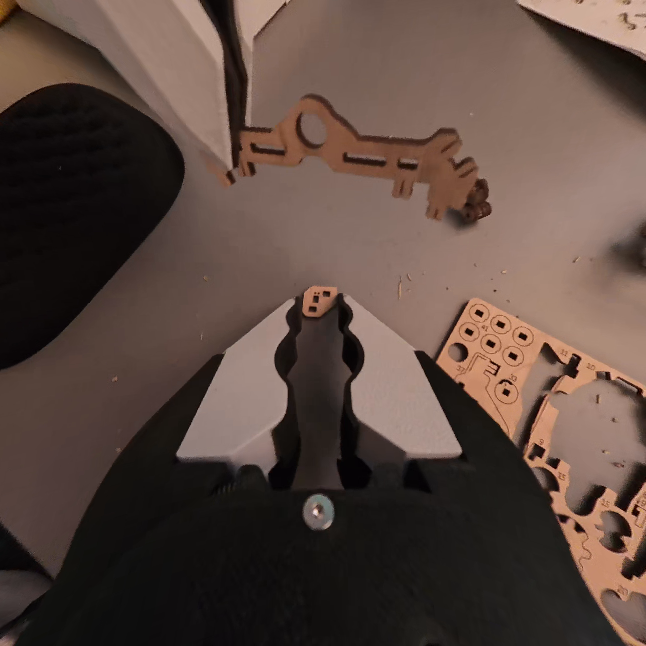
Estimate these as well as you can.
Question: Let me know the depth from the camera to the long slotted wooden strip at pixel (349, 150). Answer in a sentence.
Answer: I'd estimate 64 mm.

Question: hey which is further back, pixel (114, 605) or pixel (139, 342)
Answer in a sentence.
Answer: Pixel (139, 342) is more distant.

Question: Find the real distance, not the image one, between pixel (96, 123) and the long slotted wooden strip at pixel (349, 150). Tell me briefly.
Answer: Approximately 199 mm.

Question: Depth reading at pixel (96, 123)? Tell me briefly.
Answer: Depth: 169 mm.

